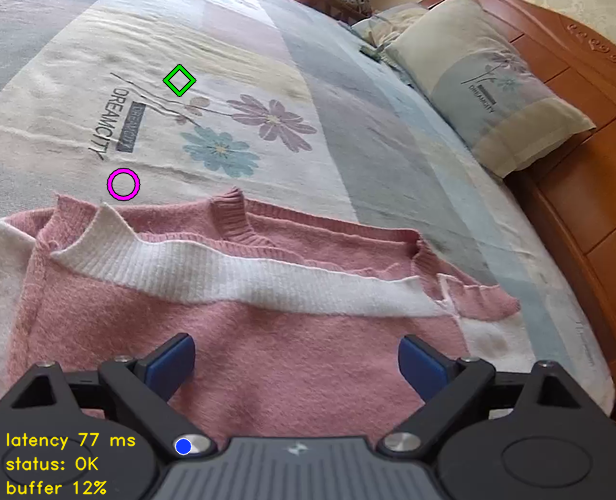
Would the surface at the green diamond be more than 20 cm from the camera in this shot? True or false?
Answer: true
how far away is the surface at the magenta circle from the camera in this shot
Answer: 21.9 cm
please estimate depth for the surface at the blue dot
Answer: 6.3 cm
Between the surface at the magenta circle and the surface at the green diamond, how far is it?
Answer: 18.5 cm
